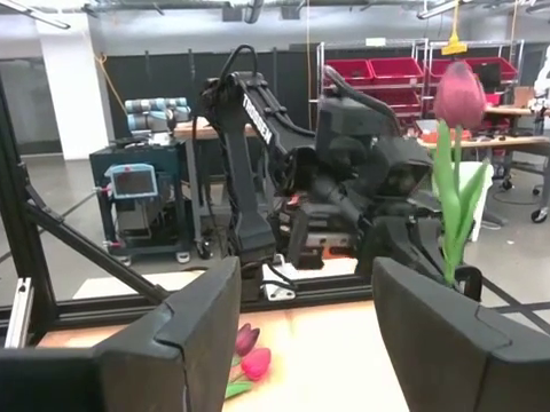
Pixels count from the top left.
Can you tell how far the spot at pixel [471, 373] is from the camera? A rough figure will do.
6 centimetres.
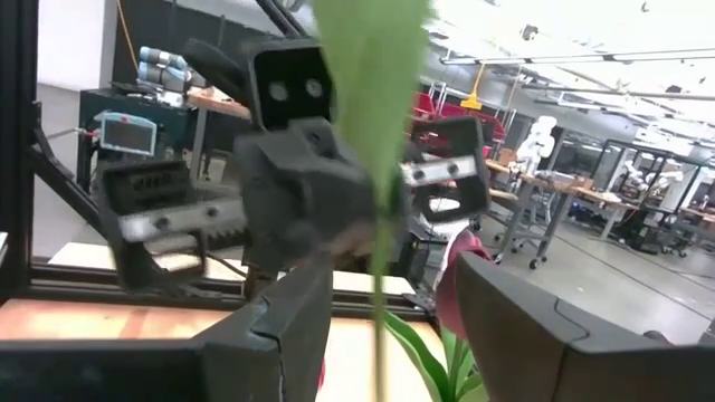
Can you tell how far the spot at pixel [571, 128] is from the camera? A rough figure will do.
502 centimetres.
